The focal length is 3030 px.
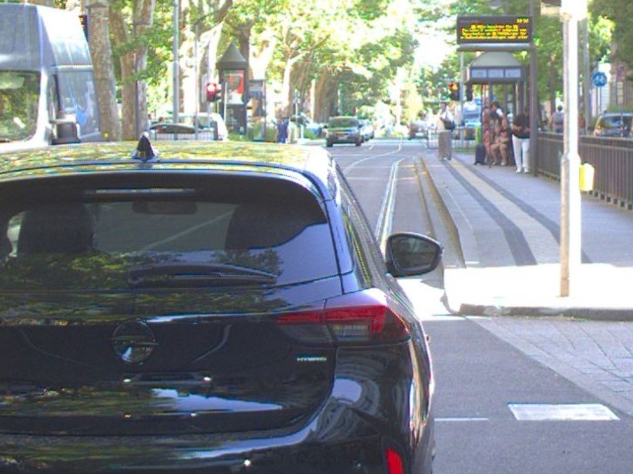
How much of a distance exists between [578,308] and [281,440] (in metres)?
14.3

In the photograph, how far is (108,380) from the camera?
809 cm

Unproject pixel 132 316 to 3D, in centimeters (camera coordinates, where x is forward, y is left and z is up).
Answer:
(808, 49, -21)

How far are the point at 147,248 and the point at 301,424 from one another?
71 cm

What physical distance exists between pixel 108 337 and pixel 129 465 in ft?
1.13

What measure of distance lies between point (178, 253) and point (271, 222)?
0.37 m

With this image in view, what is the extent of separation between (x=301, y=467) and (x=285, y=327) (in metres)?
0.37

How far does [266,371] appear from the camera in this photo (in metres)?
8.24

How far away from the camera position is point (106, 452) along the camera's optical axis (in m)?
8.17

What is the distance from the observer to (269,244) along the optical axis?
8.38 meters

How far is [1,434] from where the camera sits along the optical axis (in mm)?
8093

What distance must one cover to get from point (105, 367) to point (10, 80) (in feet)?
70.9

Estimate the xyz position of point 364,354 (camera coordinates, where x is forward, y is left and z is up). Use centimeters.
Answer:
(828, -13, -32)

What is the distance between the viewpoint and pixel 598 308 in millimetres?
22072

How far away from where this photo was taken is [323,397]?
26.8ft

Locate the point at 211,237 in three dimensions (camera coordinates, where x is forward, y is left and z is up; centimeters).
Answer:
(843, 29, 0)

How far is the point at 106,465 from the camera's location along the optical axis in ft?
26.4

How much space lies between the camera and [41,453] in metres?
8.17
